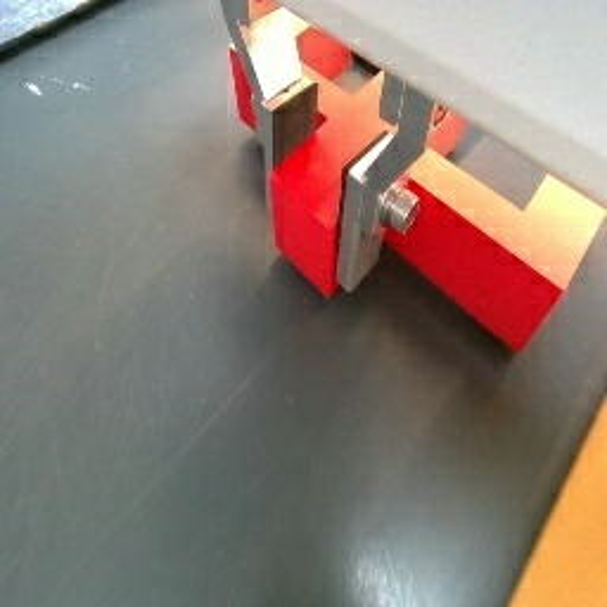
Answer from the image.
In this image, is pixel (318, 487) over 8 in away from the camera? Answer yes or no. No
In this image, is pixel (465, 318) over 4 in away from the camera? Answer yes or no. Yes
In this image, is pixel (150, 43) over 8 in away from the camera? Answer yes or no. Yes
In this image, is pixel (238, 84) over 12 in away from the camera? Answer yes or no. No
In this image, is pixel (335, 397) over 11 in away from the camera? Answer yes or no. No
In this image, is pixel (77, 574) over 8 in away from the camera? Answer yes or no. No
